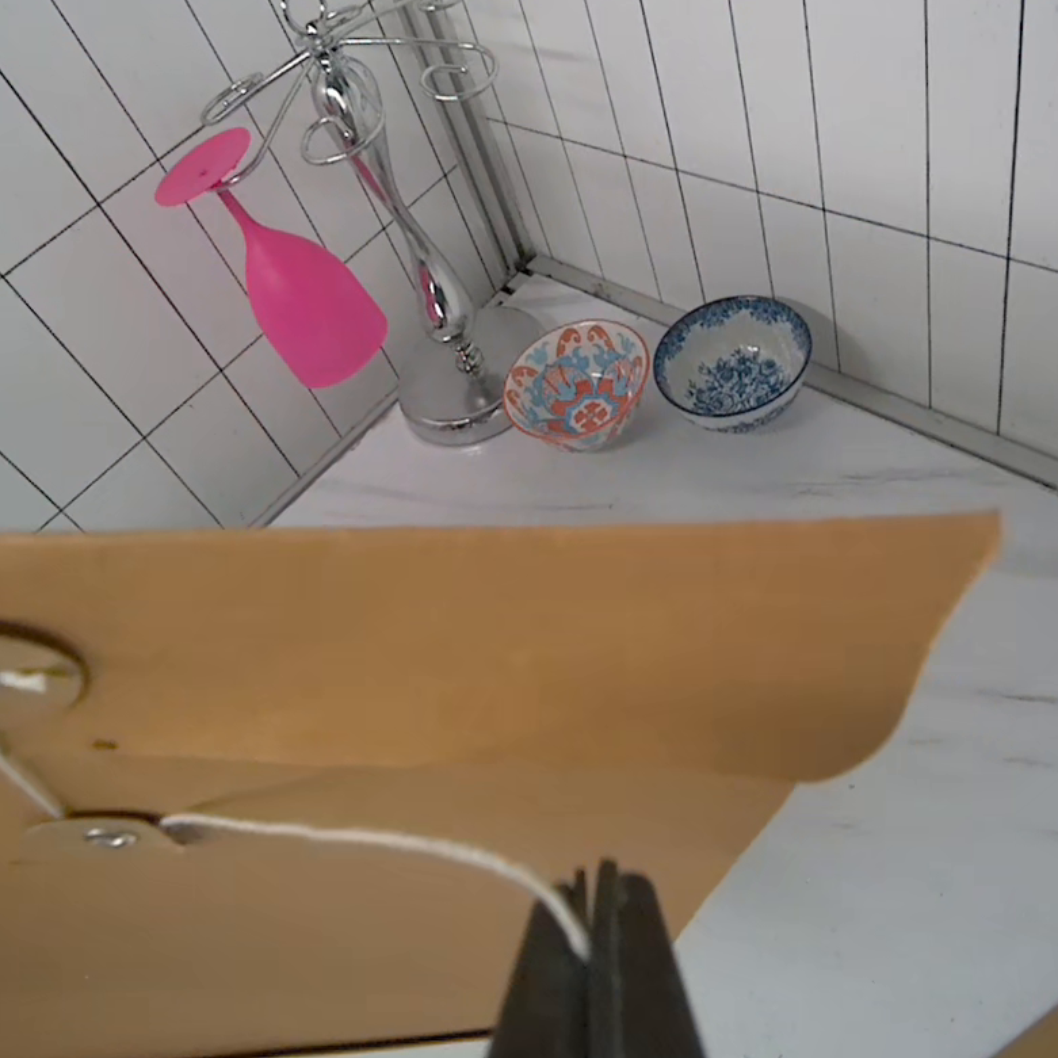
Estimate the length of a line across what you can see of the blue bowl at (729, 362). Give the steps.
True span ≈ 11.9 cm
Edge pixels: (654, 364), (808, 364)
Span in pixels = 808 - 654 = 154 px
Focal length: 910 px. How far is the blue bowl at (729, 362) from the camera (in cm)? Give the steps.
Distance = focal length × true span / span in pixels = 910 × 11.9 / 154 = 70.3 cm
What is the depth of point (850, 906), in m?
0.478
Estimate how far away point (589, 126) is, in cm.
75.9
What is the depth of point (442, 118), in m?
0.840
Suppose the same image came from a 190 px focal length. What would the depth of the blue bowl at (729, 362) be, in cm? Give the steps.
Distance = focal length × true span / span in pixels = 190 × 11.9 / 154 = 14.7 cm
